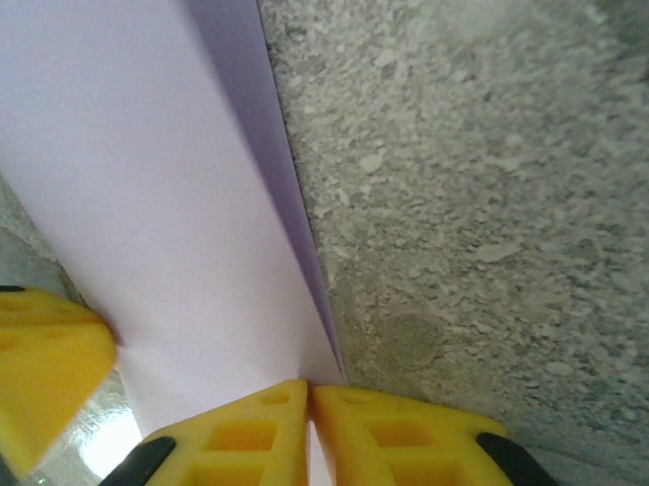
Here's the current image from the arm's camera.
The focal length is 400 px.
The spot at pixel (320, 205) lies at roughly 7 cm from the camera.
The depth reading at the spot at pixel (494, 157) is 5 cm.
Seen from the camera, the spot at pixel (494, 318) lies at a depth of 6 cm.
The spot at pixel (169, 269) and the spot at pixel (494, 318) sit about 8 cm from each other.
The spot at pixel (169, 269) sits 10 cm from the camera.
